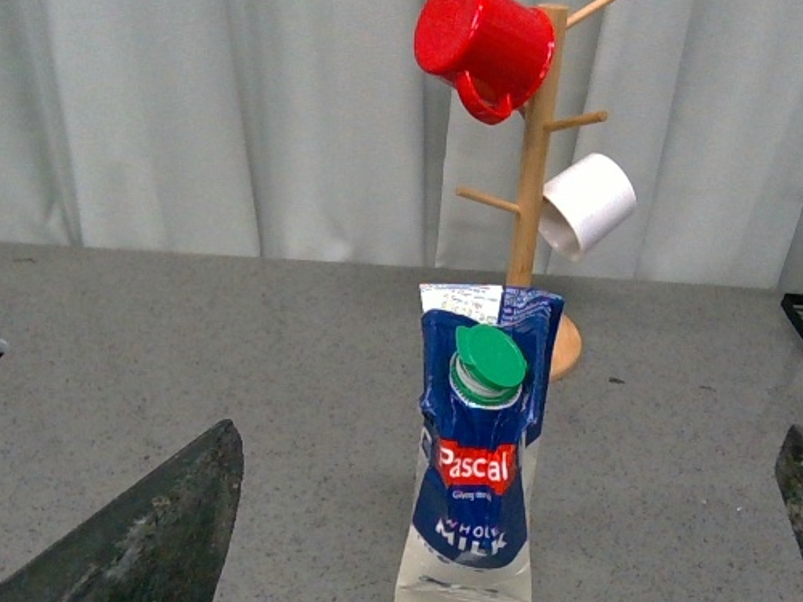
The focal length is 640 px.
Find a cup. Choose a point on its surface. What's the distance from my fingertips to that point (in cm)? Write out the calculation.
Where the fingertips would meet: at (502, 463), depth ≈ 10.2 cm
Cup: at (480, 40), depth ≈ 39.9 cm
Ahead = object depth − fingertip depth = 39.9 − 10.2 = 29.7 cm
Right of the fingertips ≈ 1.3 cm
Down from the fingertips ≈ -20.1 cm
Distance = √(ahead² + right² + down²) = √(29.7² + 1.3² + (-20.1)²) = 35.9 cm
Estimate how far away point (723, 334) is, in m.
0.642
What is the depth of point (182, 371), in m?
0.545
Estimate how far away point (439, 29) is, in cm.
41.5
